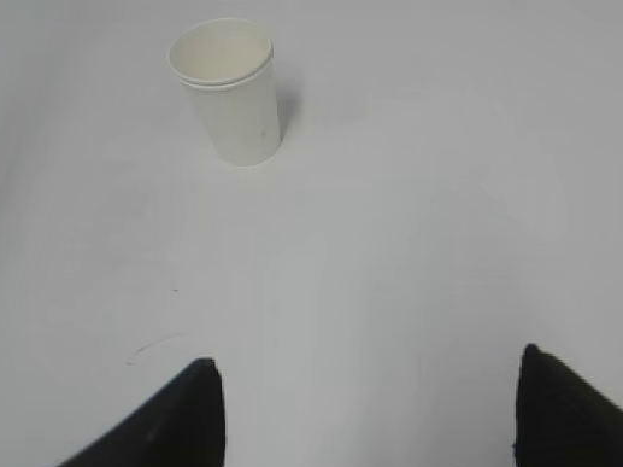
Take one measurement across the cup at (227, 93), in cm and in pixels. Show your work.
Actual size ≈ 6.2 cm
Endpoints: (196, 111), (271, 70)
Apparent size = √((271 - 196)² + (111 - 70)²) = 85 px
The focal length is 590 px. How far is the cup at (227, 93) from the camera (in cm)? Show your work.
Depth = focal length · actual size / apparent size = 590 · 6.2 / 85 = 43.0 cm
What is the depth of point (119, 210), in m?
0.45
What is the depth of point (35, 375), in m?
0.37
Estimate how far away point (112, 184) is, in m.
0.46
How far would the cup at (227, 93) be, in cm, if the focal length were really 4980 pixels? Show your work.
Depth = focal length · actual size / apparent size = 4980 · 6.2 / 85 = 363.2 cm
